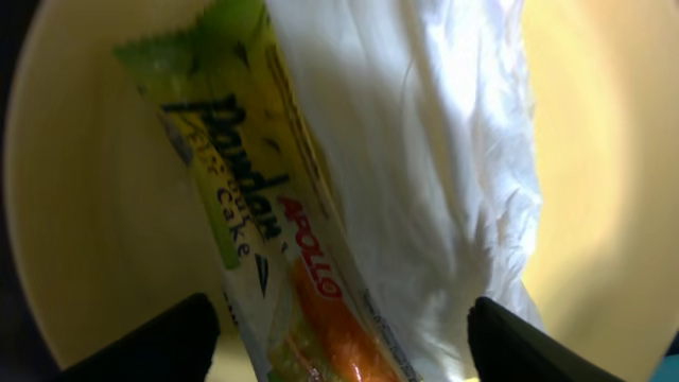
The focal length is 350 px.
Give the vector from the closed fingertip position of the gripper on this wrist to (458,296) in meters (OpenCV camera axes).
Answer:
(0.035, -0.003, 0.006)

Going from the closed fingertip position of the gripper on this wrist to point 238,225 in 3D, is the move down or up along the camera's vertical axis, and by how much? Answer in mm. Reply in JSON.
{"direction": "up", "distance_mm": 26}

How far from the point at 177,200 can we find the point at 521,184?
0.097 meters

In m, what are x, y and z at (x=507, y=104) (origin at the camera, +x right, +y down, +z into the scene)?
(0.045, -0.024, 0.094)

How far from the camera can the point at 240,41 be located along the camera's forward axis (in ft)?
0.275

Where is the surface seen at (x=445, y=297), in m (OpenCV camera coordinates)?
(0.030, 0.031, 0.101)

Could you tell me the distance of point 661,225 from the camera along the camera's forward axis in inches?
4.36

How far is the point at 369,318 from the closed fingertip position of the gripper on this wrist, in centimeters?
0.9

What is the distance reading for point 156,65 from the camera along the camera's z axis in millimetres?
84

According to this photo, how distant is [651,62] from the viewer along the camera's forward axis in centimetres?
10.5

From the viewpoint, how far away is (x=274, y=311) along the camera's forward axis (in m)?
0.083

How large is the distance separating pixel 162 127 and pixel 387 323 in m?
0.079

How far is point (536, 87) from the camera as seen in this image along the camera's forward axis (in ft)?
0.364

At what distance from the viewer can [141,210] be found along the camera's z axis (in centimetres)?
9.4

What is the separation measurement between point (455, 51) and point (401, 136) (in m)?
0.026

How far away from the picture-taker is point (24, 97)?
0.074 meters

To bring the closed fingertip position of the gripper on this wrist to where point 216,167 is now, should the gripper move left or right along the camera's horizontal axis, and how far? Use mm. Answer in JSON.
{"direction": "left", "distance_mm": 29}

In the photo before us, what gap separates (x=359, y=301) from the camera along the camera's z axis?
0.313 ft

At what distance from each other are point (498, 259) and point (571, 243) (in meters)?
0.038

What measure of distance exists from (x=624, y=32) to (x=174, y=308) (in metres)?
0.149

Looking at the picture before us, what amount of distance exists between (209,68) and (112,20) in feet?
0.078

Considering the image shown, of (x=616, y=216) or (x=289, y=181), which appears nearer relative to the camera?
(x=289, y=181)

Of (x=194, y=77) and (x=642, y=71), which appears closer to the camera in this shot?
(x=194, y=77)

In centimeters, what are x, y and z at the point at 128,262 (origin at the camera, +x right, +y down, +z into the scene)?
(-5.8, 1.9, 9.3)
